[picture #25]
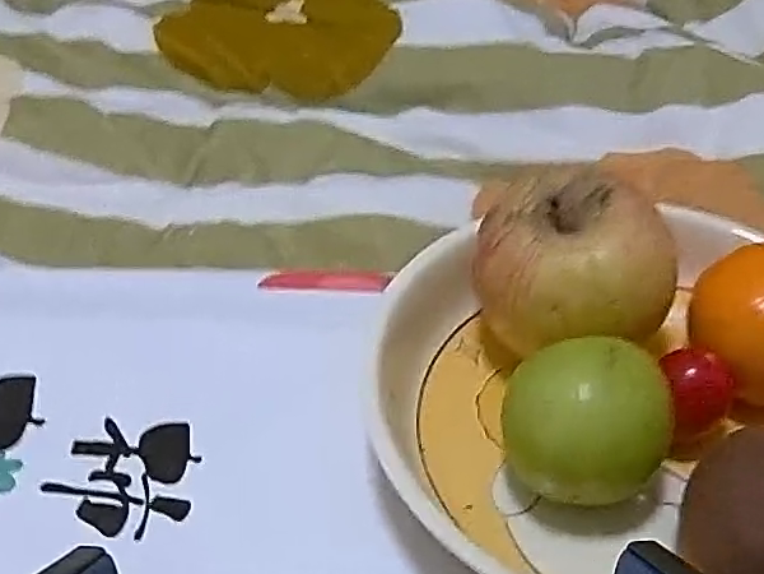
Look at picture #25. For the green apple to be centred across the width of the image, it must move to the left.
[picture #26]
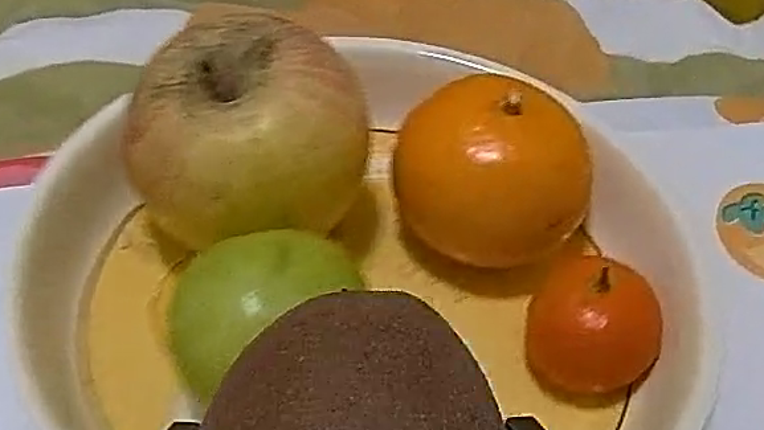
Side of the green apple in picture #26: left.
